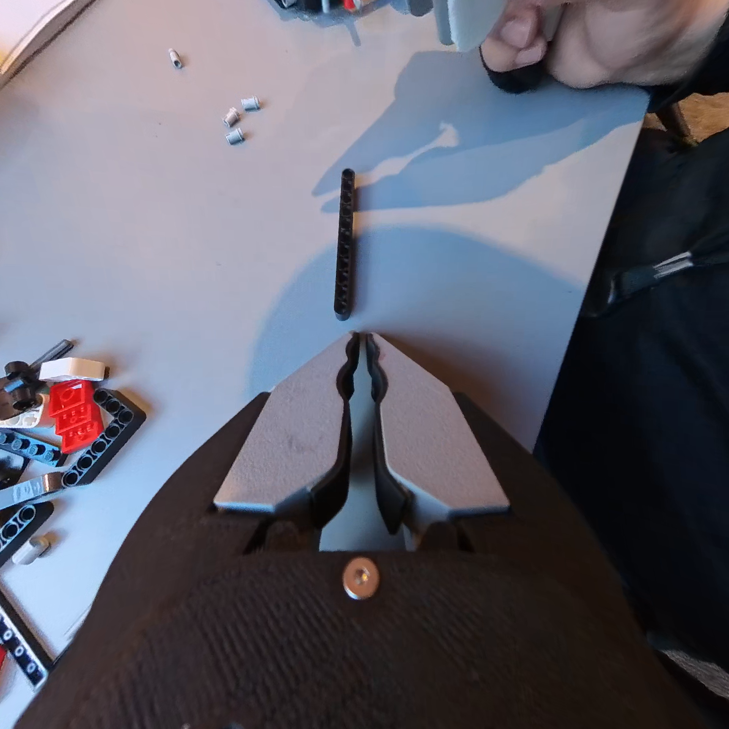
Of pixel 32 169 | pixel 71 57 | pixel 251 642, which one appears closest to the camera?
pixel 251 642

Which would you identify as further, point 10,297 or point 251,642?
point 10,297

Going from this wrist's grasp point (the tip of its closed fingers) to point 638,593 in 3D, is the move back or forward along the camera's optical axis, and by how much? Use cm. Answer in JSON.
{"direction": "forward", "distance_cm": 3.4}

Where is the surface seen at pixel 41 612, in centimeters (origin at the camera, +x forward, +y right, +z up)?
(12.5, -13.3, -10.2)

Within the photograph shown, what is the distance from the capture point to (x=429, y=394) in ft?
0.31

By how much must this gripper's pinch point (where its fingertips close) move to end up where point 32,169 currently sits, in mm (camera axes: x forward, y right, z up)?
(25, -192, 98)

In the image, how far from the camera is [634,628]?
4.7 centimetres

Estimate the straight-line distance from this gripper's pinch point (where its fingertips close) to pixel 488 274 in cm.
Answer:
7.5

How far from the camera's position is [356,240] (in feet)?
0.55

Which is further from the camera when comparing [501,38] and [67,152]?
[67,152]

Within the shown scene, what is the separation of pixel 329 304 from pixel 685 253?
17.5cm

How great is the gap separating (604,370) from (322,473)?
0.583 feet

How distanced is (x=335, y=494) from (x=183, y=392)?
112 mm

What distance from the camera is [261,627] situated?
4.4 centimetres

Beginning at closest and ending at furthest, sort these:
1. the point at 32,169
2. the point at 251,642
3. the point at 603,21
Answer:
the point at 251,642 < the point at 603,21 < the point at 32,169

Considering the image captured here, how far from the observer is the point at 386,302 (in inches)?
6.27

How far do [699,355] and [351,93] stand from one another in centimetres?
23.8

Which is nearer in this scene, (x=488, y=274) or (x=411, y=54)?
(x=488, y=274)

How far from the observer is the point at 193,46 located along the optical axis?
20.3 cm

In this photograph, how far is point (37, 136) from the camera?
183 millimetres

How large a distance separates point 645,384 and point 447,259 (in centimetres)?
11.8

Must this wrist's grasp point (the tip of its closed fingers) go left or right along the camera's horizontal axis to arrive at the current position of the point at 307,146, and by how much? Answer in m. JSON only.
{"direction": "left", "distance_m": 0.034}

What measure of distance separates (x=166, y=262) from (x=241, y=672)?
7.10 inches

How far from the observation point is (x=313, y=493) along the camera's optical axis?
0.07m

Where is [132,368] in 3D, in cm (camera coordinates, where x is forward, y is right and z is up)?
(15.0, -11.4, -0.2)

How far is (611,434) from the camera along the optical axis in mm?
172

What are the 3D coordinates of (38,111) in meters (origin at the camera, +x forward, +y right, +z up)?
(0.188, -0.200, 0.155)
